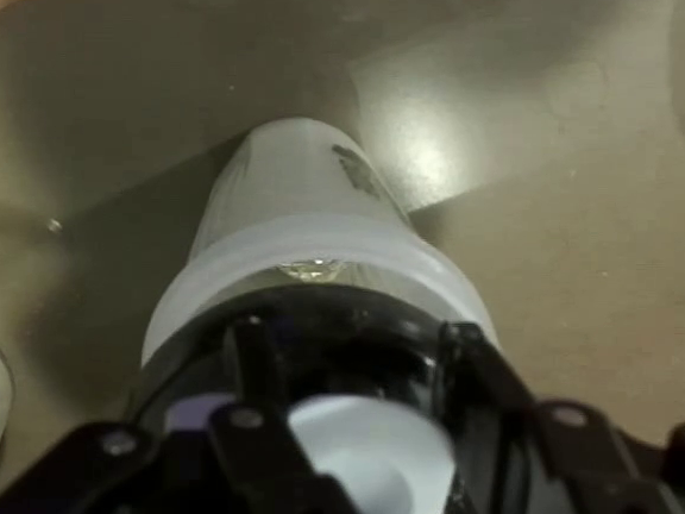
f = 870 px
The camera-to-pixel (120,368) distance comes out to 411 mm.
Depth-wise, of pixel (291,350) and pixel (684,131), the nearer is pixel (291,350).
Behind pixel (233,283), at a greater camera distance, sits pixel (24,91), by 160 mm.
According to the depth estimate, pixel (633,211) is 407 mm from the camera.
